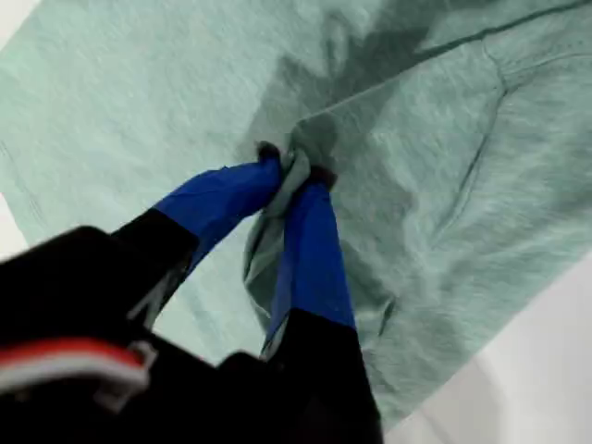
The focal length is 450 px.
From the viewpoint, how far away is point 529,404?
217mm

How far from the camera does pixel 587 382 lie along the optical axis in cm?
20.3

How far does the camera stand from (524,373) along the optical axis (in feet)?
0.697

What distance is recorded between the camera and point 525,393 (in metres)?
0.216

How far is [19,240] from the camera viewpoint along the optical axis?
1.138 ft

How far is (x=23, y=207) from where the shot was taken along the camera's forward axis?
33.3 cm

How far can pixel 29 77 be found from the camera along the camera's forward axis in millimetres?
290
